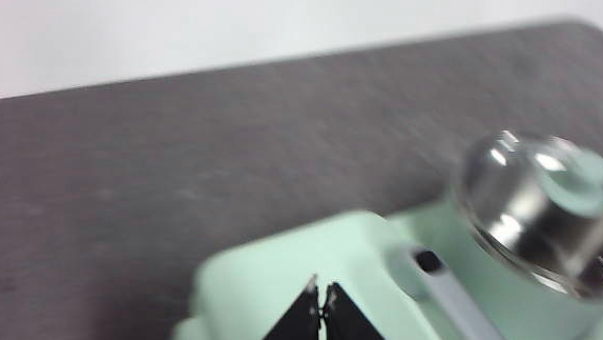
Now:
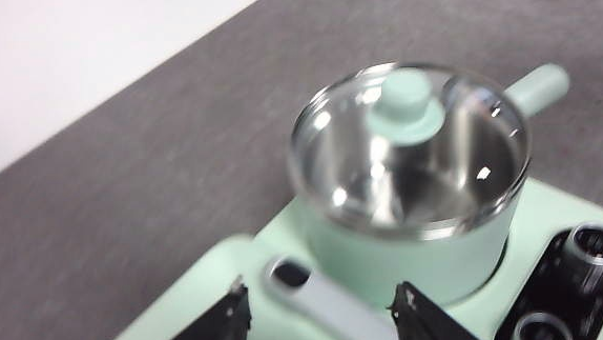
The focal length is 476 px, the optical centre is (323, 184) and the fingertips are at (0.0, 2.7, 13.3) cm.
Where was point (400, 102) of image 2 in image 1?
[580, 174]
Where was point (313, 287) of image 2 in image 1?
[442, 278]
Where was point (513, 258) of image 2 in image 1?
out of view
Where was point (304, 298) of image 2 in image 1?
[431, 282]
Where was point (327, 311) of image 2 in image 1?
[449, 302]
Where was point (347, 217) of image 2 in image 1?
[491, 237]
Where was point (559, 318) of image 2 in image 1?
out of view
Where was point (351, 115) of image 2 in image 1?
[514, 167]
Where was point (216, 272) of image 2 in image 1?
[349, 231]
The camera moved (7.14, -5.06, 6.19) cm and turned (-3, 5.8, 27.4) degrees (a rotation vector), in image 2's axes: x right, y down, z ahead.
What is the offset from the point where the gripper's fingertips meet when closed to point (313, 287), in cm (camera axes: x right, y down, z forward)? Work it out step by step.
Match in image 1: (442, 278)
Lens distortion: small
With the camera's turn undone = (442, 278) rotated by (3, -5.8, -27.4) degrees = (416, 199)
Disparity in x = 416 − 313 = 103 px
Pixels from centre = 416 − 323 = 93 px
Depth = (focal length × move right − pixels from centre × move ahead) ÷ disparity = (476 × 7.14 − 93 × 6.19) ÷ 103 = (3398.64 − 575.67) ÷ 103 = 2822.97 ÷ 103 = 27.4 cm
Right of the camera = (x − centre x) × depth ÷ focal length = (313 − 323) × 27.4 ÷ 476 = -0.6 cm
Down from the camera = (y − centre y) × depth ÷ focal length = (287 − 184) × 27.4 ÷ 476 = 5.9 cm
Offset = (right, down, depth) − fingertips = (-0.6, 5.9, 27.4) − (0.0, 2.7, 13.3) = (-0.6, 3.2, 14.1) cm
Between the fingers? no
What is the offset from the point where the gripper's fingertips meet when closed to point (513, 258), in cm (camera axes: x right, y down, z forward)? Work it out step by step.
Match in image 1: out of view, so can't triangulate
Depth ≈ 35.2 cm
Right of the camera = (x − centre x) × depth ÷ focal length = (513 − 323) × 35.2 ÷ 476 = 14.1 cm
Down from the camera = (y − centre y) × depth ÷ focal length = (258 − 184) × 35.2 ÷ 476 = 5.5 cm
Offset = (right, down, depth) − fingertips = (14.1, 5.5, 35.2) − (0.0, 2.7, 13.3) = (14.1, 2.8, 21.9) cm
Between the fingers? no
